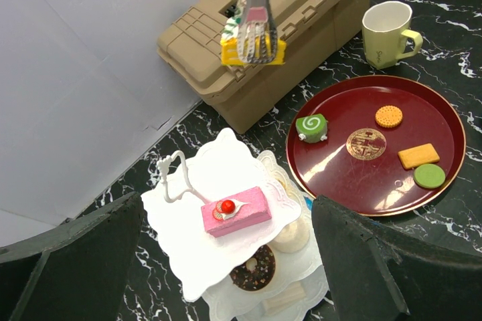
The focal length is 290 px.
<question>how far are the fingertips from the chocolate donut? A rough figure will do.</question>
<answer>26 cm</answer>
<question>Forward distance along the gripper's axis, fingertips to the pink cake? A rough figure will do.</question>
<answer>6 cm</answer>
